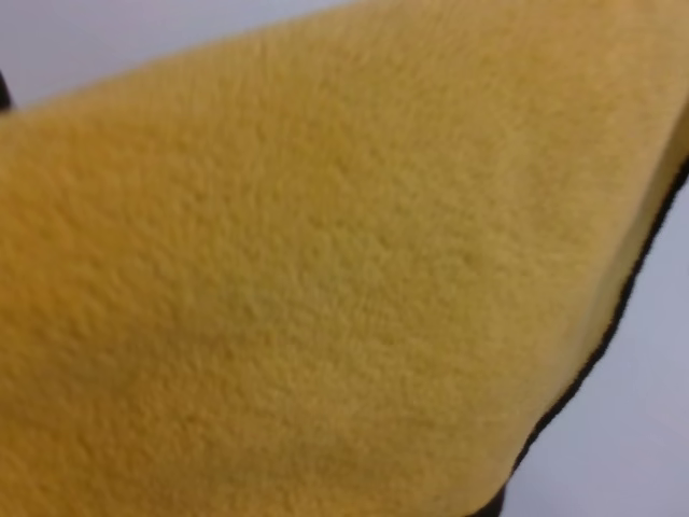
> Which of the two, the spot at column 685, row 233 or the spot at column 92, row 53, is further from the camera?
the spot at column 685, row 233
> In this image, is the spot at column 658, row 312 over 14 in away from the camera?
yes
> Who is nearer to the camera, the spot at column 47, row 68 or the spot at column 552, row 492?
the spot at column 47, row 68
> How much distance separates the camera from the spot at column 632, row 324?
34.0 in
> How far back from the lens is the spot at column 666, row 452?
30.9 in
